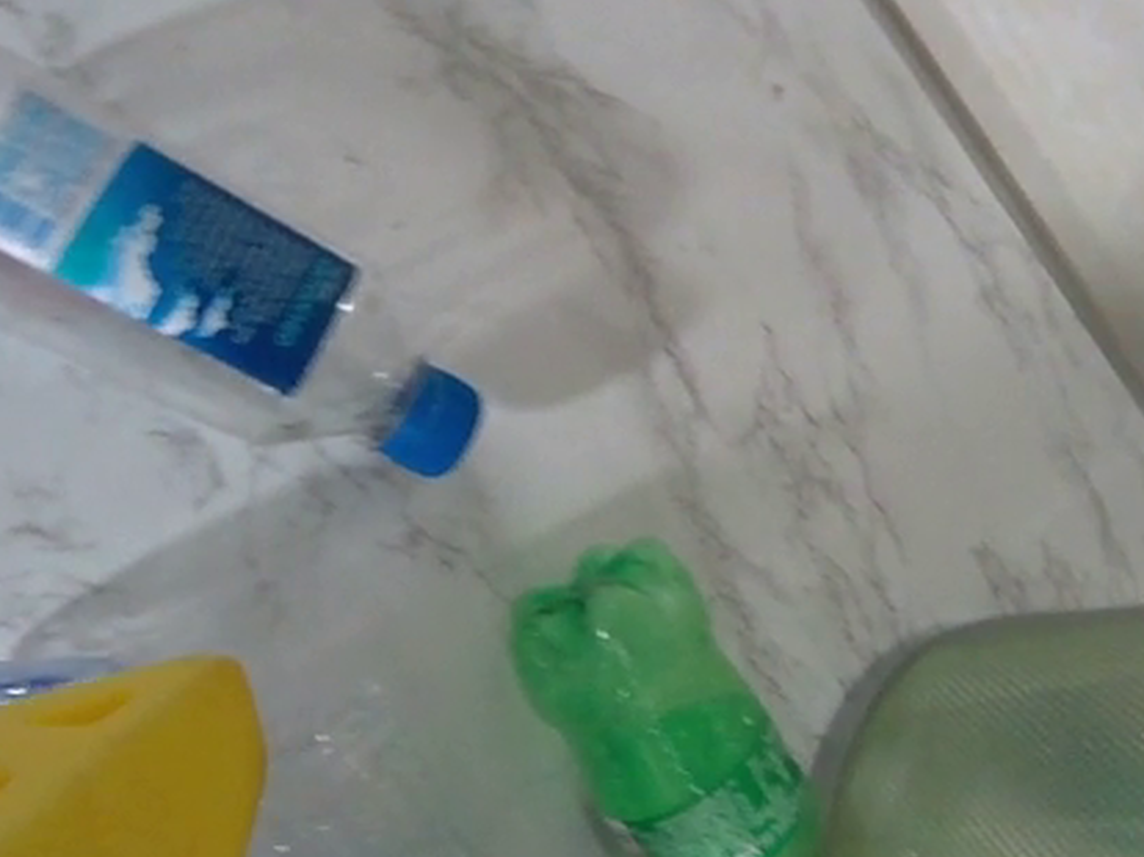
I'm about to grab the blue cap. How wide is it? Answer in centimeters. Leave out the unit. 2.3
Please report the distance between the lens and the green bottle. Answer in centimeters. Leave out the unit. 32.0
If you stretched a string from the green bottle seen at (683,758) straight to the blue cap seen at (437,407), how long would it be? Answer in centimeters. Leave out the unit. 12.6
